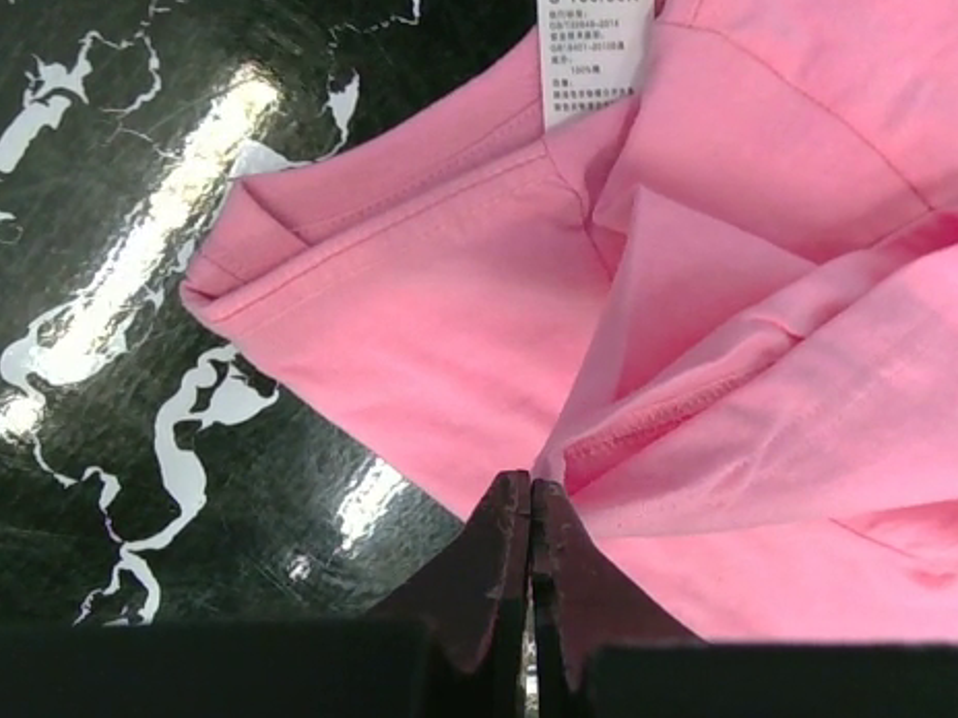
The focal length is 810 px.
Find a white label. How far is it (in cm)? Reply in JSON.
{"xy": [593, 11], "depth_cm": 20.4}
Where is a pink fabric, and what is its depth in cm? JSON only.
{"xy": [837, 314], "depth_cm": 21.3}
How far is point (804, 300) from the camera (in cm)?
20.8
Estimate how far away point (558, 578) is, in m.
0.095
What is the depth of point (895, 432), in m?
0.214
